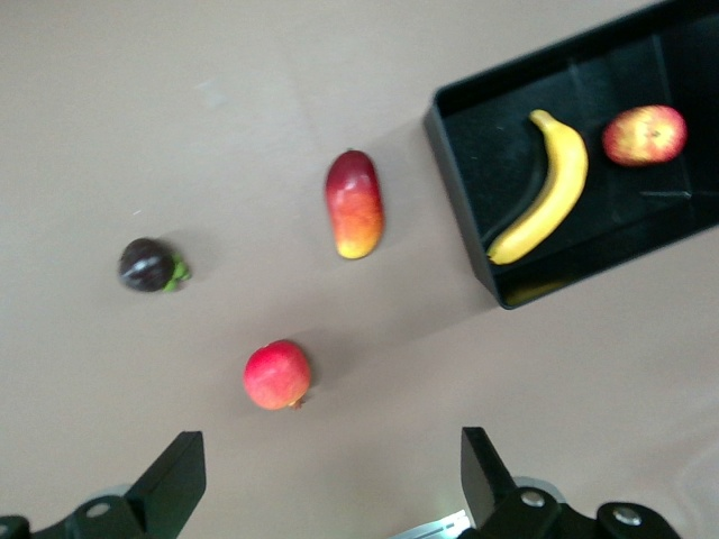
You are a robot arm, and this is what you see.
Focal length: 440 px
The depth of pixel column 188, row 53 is 19.0 in.
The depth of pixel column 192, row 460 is 5.5 in.
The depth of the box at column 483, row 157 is 21.0 in.
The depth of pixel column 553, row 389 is 23.7 in.
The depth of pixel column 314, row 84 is 19.8 in.
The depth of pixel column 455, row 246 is 21.8 in.
